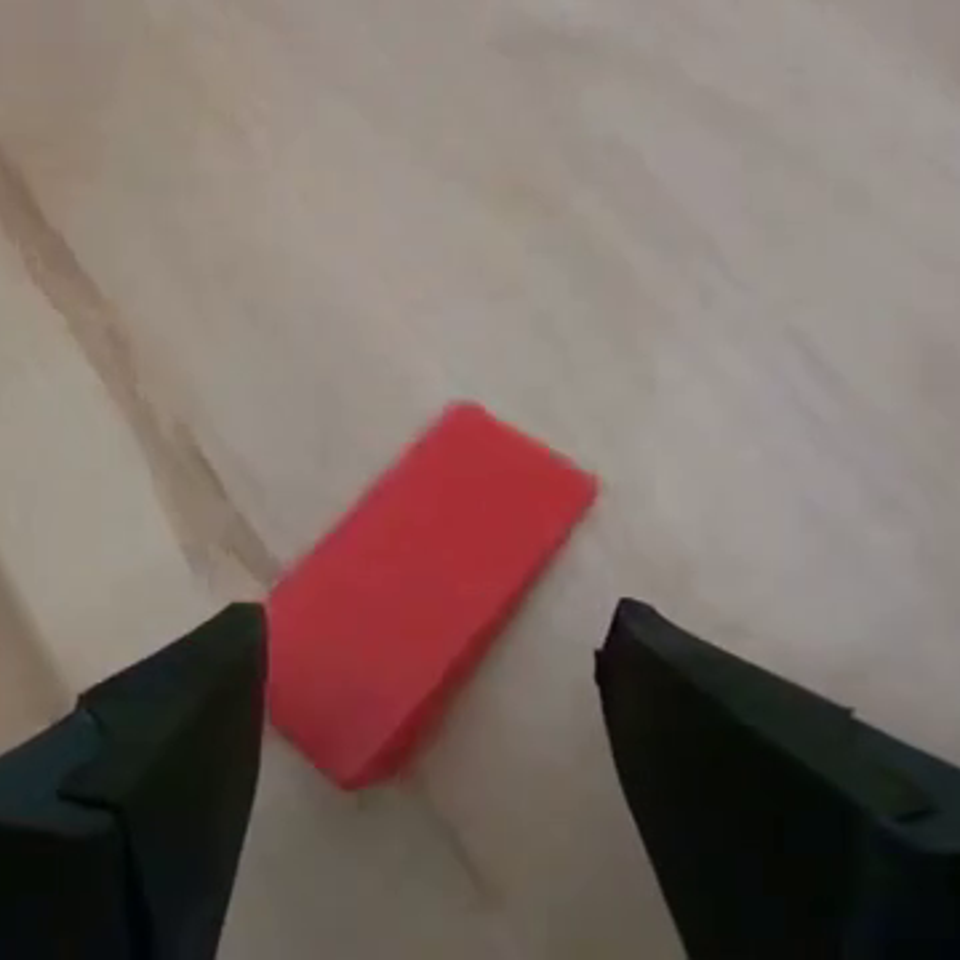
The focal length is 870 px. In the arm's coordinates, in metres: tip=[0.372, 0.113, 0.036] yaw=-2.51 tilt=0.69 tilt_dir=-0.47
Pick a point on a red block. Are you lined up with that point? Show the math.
Red block: pixel (390, 604)
Going straight down, the gripper lands at: (493, 644)
Gap right in the picture ≈ -0.015 m
Gap up in the picture ≈ 0.007 m
Picture right, in the arm's axes = (cos(yaw), sin(yaw)) = (cos(-2.51), sin(-2.51)) = (-0.807, -0.590)
Picture up, in the arm's axes = (-sin(yaw), cos(yaw)) = (0.590, -0.807)
Move = gap right · picture right + gap up · picture up = -0.015 · (-0.807, -0.590) + 0.007 · (0.590, -0.807) = (0.016, 0.003) m
New position = tip + move = (0.372, 0.113) + (0.016, 0.003) = (0.388, 0.116) m
Distance to move = √(0.016² + 0.003²) = 0.016 m
Lined up (within 0.02 m)? 0.016 < 0.02, so yes
